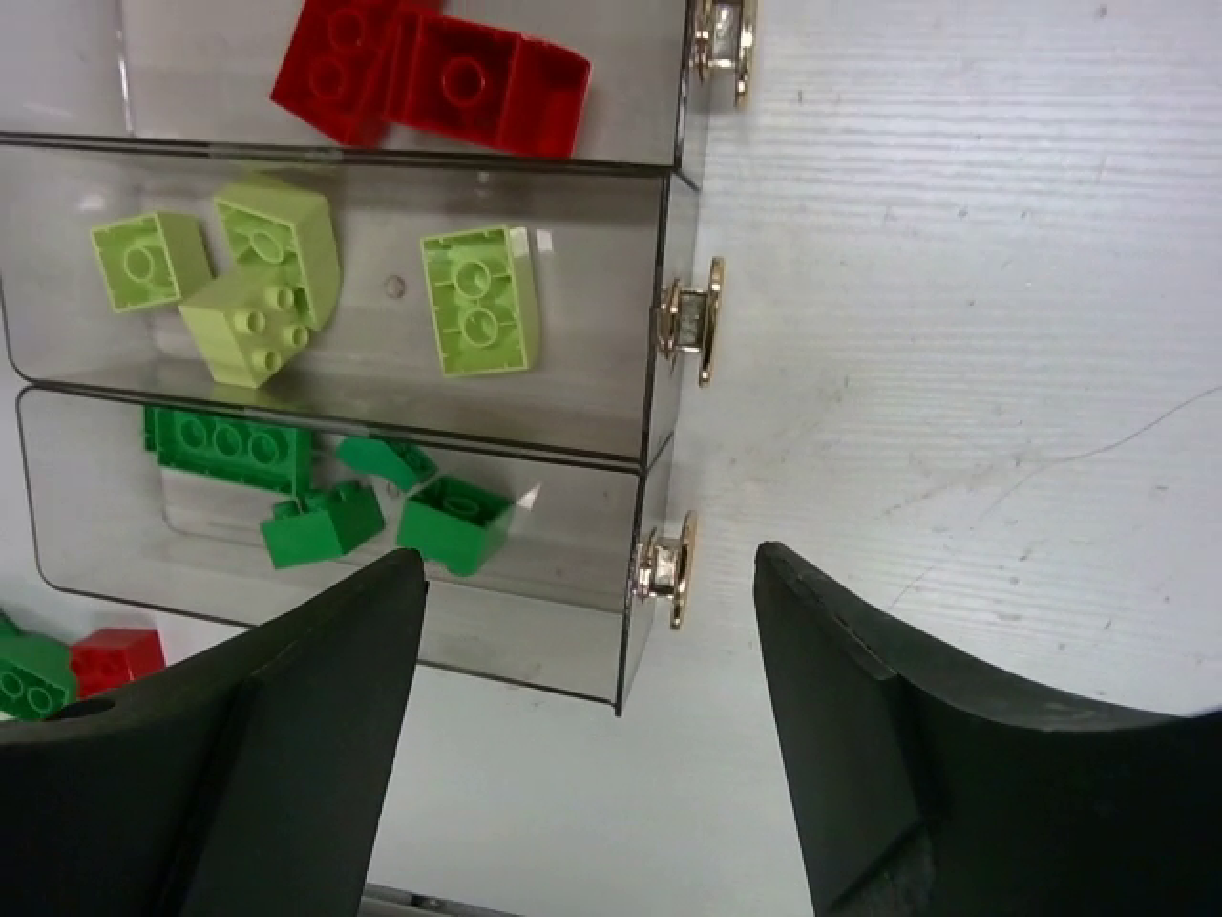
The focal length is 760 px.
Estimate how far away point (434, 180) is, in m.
0.269
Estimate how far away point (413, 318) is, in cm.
28.4
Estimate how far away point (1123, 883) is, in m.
0.046
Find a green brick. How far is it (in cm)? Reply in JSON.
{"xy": [478, 272], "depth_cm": 25.5}
